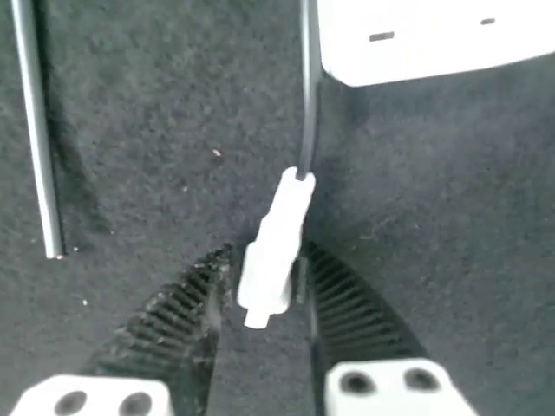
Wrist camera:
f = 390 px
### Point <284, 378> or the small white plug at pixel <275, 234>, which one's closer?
the small white plug at pixel <275, 234>

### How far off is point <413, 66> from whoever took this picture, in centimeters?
9.0 centimeters

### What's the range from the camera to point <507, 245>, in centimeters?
12.6 centimeters

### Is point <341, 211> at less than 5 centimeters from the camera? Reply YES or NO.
NO

